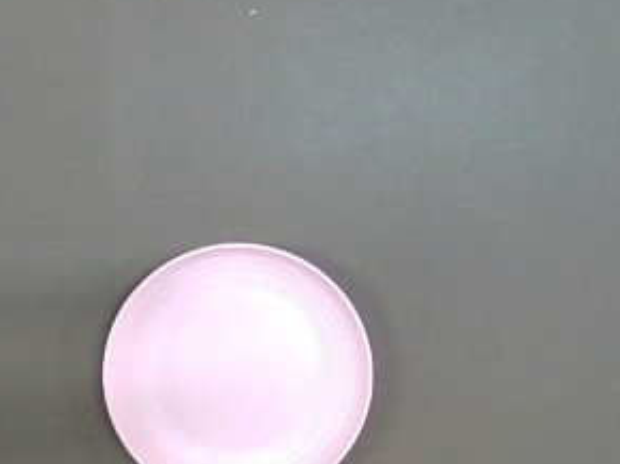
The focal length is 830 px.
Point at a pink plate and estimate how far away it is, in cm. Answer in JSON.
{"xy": [240, 349], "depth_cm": 61.9}
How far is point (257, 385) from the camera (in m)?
0.622
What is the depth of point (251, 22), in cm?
59.6
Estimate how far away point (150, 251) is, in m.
0.617
